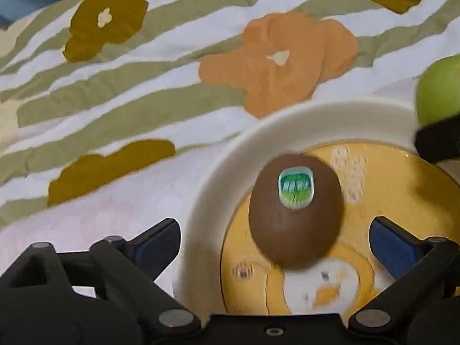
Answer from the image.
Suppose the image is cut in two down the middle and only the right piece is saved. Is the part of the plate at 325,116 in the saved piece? yes
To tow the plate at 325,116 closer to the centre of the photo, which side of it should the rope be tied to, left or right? left
